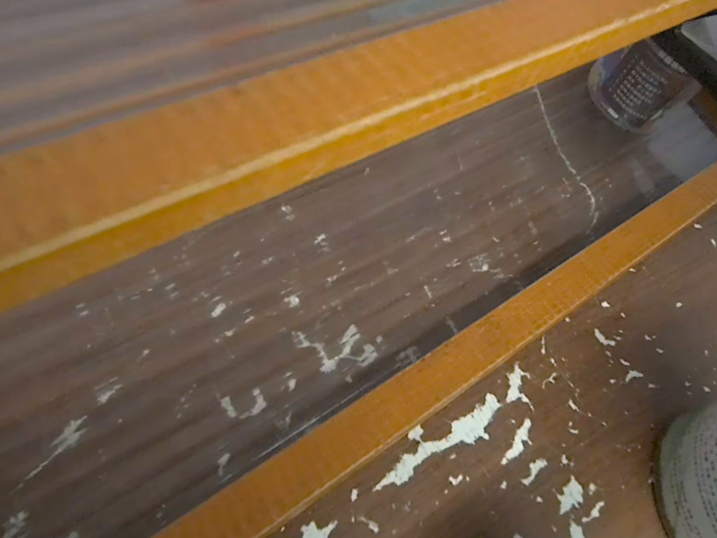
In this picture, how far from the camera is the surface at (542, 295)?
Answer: Around 0.270 metres
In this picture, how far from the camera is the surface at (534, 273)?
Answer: Around 0.297 metres
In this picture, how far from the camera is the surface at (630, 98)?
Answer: Around 0.321 metres
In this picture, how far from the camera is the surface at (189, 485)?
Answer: Around 0.222 metres
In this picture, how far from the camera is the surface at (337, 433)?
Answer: Around 0.222 metres
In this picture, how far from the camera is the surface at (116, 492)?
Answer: Around 0.217 metres
